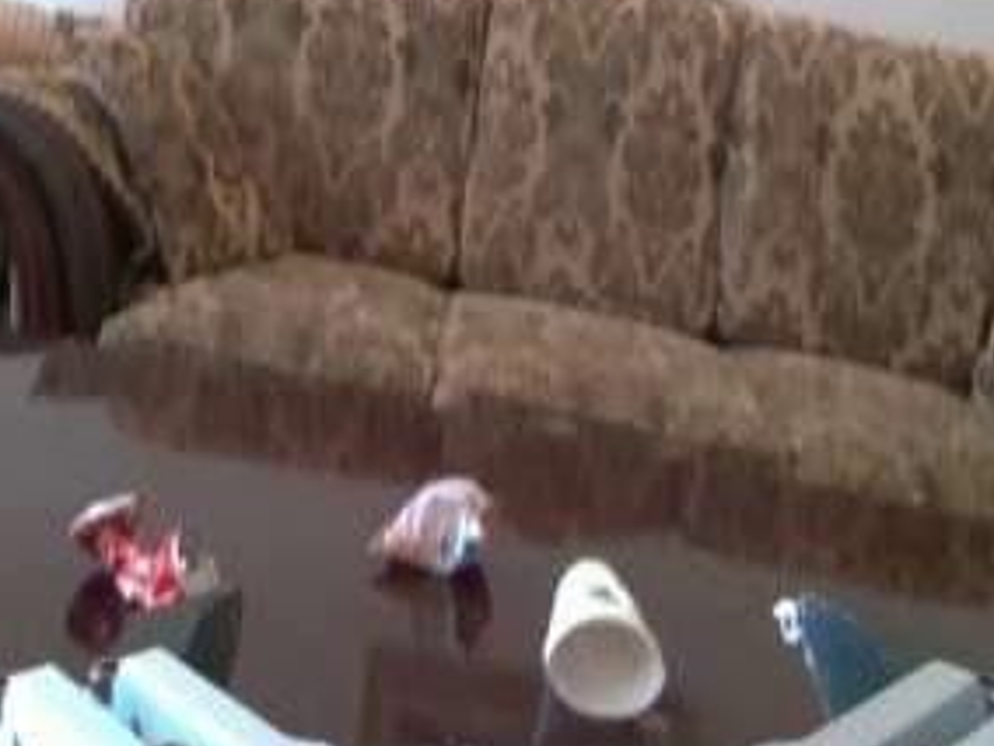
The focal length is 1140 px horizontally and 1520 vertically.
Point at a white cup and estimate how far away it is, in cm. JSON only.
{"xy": [603, 663], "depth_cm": 83.5}
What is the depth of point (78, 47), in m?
1.942
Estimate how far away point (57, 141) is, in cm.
182.7
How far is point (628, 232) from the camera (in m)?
2.364
